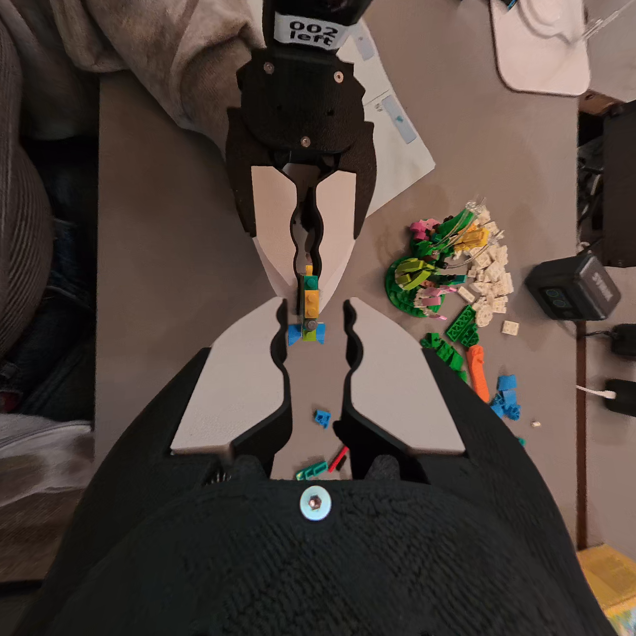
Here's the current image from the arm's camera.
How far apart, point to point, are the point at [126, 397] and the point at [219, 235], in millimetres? 164 millimetres
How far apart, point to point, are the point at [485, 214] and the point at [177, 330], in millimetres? 372 millimetres
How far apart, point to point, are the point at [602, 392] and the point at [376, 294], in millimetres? 375 millimetres
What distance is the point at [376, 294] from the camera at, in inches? 11.7 inches
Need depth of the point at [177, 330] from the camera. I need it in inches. 9.5 inches
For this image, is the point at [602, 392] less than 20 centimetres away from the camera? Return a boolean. false
